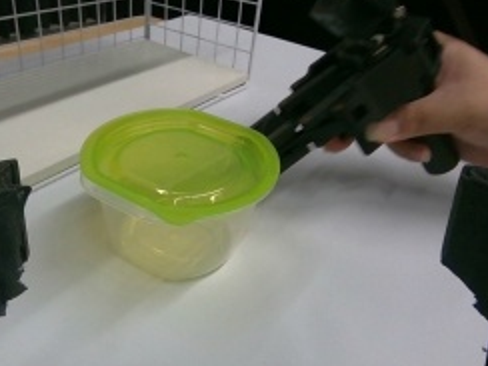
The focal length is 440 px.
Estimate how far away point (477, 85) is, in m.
0.256
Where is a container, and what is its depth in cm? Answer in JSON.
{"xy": [179, 165], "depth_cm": 24.1}
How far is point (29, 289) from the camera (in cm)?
22.7
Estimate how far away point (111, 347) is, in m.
0.204
